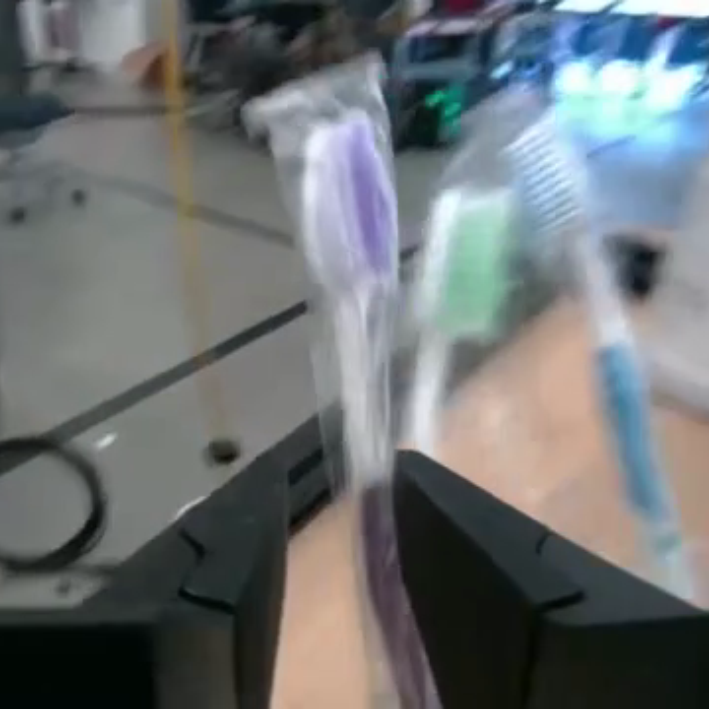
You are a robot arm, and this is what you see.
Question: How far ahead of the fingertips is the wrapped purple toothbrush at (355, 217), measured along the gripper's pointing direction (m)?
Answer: 0.013

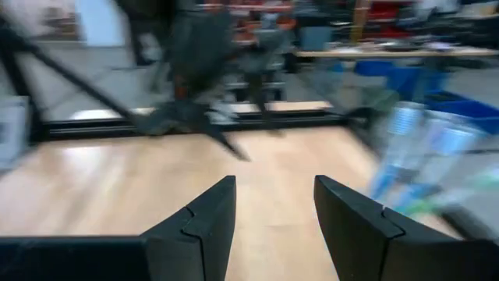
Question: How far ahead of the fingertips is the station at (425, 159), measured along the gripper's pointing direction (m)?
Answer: 0.152

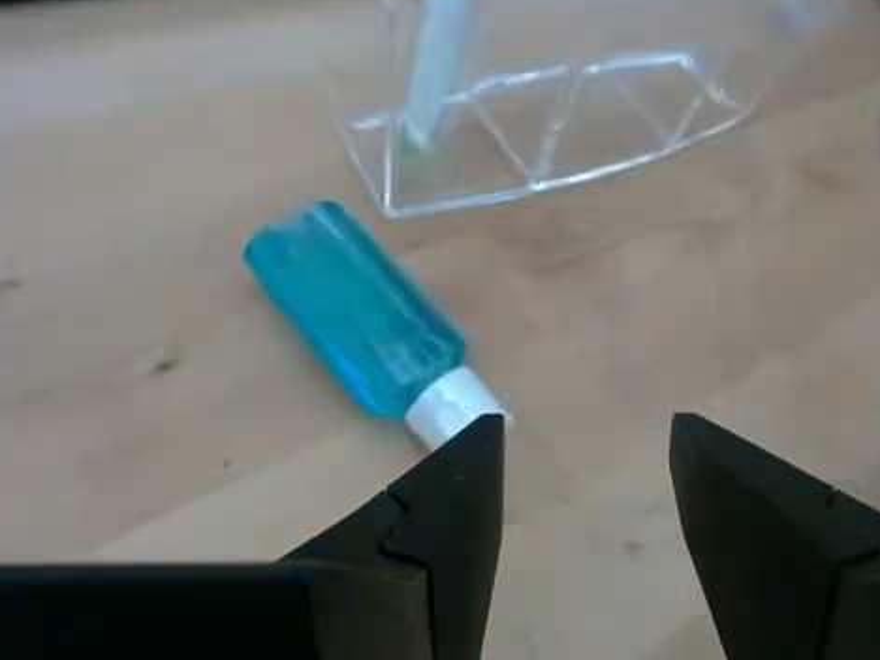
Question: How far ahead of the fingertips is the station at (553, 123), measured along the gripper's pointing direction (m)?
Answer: 0.167

